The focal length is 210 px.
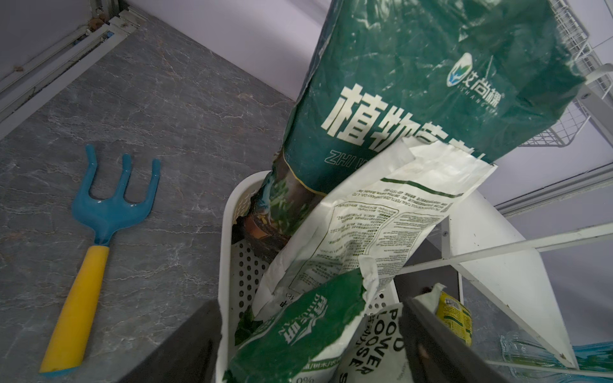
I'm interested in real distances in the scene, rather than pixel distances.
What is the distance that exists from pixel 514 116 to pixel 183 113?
1.375 ft

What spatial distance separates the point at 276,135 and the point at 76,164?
293 mm

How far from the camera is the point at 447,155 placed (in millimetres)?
147

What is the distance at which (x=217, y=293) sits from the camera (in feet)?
0.91

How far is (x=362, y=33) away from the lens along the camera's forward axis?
106mm

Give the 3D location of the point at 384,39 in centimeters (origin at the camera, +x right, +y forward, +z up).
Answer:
(3.9, 11.0, 7.1)

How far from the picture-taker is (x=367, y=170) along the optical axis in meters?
0.12

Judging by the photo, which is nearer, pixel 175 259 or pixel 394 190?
pixel 394 190

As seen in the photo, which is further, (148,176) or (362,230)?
(148,176)

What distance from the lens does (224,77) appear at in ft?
1.44

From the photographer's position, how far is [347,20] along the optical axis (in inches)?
4.06

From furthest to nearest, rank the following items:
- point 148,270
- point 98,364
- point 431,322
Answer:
point 148,270
point 98,364
point 431,322

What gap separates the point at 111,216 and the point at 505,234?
0.60m

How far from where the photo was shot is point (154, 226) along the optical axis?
0.27m

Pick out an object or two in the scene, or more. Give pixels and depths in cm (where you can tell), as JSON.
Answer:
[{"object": "blue rake", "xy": [100, 212], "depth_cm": 24.7}, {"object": "green-and-white bag", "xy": [298, 331]}]

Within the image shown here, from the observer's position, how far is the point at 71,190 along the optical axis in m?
0.25

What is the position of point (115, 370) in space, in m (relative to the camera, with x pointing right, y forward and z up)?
(-0.189, 0.209, -0.165)

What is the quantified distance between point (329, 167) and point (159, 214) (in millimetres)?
247
